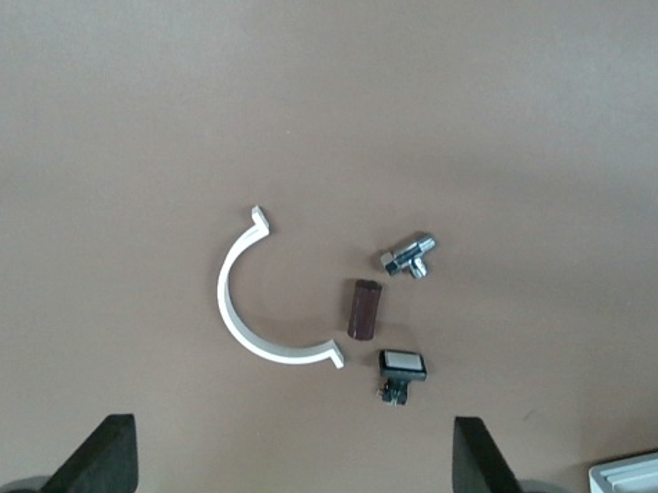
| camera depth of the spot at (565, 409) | 25.5 inches |
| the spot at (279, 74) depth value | 20.5 inches |
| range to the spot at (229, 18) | 19.9 inches |
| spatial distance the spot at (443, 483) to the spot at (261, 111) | 19.8 inches |
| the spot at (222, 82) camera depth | 20.5 inches |
